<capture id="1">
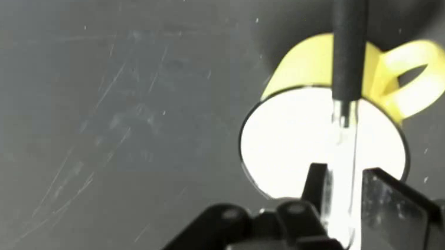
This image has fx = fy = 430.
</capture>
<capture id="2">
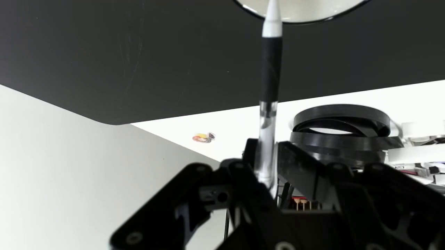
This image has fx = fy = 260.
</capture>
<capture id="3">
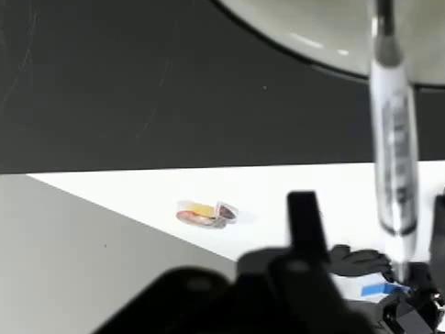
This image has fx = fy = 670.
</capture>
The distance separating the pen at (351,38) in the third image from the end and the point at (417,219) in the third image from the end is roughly 6 centimetres.
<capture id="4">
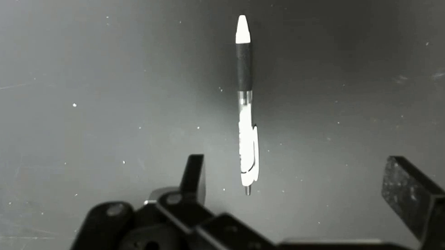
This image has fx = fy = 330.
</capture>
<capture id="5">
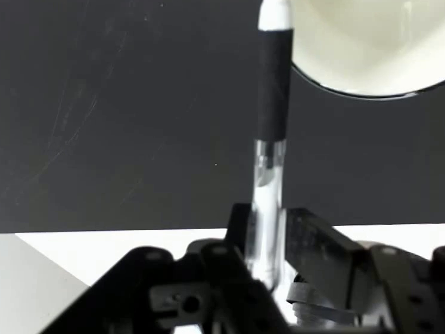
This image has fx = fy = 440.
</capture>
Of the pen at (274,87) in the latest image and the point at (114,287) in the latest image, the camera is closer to the point at (114,287) in the latest image.
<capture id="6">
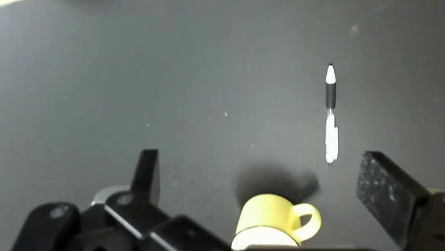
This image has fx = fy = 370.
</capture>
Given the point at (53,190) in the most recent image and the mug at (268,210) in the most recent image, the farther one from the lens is the point at (53,190) in the most recent image.
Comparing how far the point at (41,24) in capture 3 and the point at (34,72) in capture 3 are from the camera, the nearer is the point at (41,24) in capture 3.
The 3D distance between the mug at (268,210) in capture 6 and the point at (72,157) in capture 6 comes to 33 centimetres.
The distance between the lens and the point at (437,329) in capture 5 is 9 centimetres.
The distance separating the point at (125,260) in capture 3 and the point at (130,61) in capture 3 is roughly 74 centimetres.
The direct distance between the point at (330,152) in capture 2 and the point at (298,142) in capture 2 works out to 7 centimetres.
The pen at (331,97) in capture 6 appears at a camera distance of 48 centimetres.
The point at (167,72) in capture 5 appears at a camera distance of 37 centimetres.
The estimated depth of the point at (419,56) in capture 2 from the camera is 32 centimetres.
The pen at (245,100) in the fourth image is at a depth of 26 centimetres.
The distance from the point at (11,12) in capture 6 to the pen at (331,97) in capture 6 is 47 centimetres.
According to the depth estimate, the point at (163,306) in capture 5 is 10 centimetres from the camera.
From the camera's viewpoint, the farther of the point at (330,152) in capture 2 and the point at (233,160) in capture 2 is the point at (330,152) in capture 2.
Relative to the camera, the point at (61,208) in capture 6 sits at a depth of 11 centimetres.
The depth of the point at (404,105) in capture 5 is 35 centimetres.
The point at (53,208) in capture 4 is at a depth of 30 centimetres.
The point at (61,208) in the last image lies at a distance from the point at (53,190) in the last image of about 61 centimetres.
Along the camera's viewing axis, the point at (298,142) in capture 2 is 56 centimetres out.
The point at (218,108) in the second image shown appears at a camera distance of 58 centimetres.
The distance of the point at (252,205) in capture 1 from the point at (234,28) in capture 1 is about 18 centimetres.
